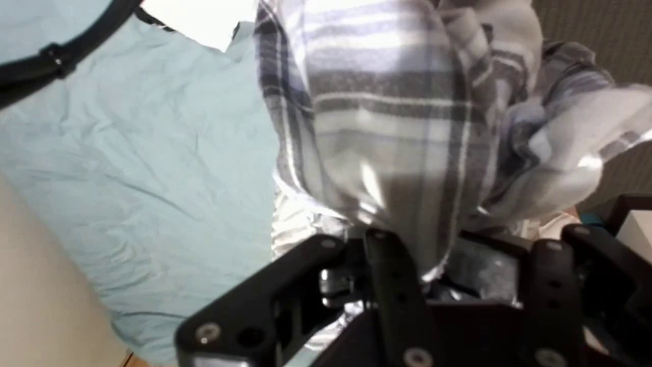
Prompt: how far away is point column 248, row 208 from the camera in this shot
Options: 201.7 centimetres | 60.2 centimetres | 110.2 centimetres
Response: 110.2 centimetres

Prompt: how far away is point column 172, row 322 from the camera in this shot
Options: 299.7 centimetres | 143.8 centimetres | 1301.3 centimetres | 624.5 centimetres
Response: 143.8 centimetres

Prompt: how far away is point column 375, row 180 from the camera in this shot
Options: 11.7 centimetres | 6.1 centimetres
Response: 11.7 centimetres

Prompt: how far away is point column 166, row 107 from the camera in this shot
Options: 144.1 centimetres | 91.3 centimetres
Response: 91.3 centimetres

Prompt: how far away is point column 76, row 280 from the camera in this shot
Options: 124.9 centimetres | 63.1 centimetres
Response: 124.9 centimetres

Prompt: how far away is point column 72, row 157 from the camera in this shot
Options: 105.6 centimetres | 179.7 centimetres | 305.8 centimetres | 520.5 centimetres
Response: 105.6 centimetres

